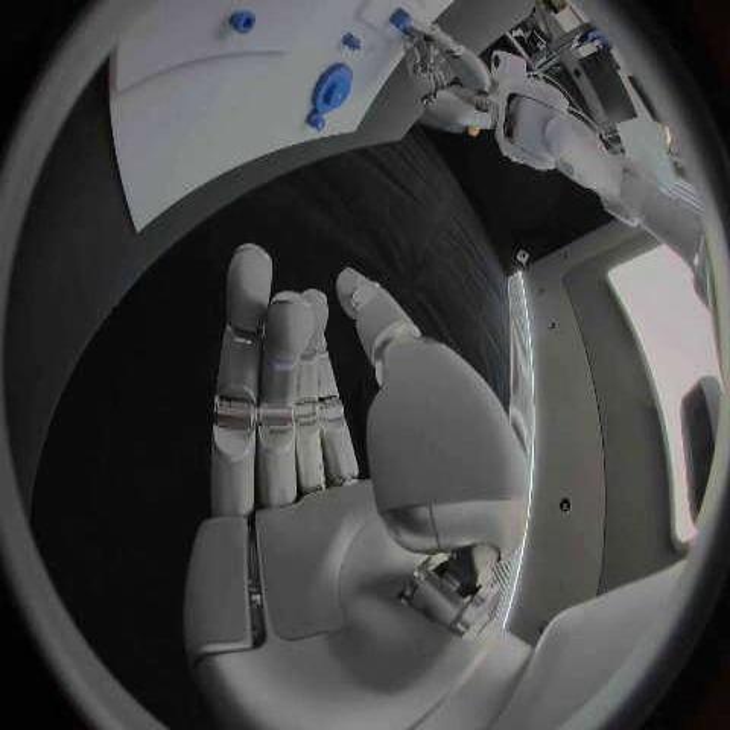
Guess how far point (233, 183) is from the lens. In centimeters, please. 19.5 centimeters from the camera.
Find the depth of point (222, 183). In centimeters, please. Maybe 18.0 centimeters.
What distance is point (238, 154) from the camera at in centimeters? The depth is 16.0 centimeters.
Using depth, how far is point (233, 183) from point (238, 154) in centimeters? Just about 4.4 centimeters.
